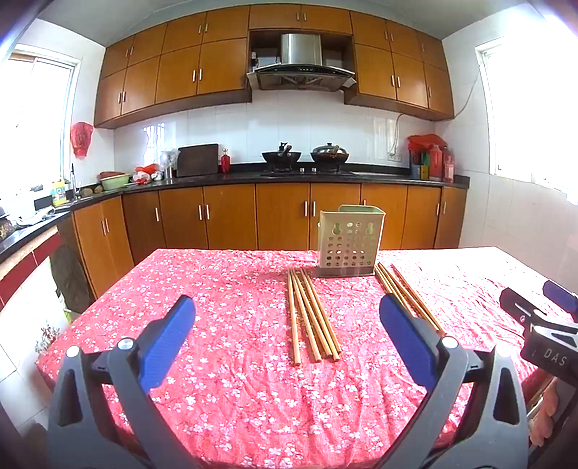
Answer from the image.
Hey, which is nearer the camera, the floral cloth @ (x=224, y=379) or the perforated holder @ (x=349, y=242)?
The floral cloth.
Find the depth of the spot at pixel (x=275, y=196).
~5.0 feet.
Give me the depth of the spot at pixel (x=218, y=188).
~4.9 feet.
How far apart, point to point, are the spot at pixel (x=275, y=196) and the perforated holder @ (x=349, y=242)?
~3.8 feet.
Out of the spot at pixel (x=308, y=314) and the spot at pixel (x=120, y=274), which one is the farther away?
The spot at pixel (x=120, y=274).
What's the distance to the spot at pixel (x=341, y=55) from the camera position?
~5.4 feet.
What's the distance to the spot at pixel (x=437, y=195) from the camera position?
~5.2 feet.
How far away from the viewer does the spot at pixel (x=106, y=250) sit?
~4.1 feet.
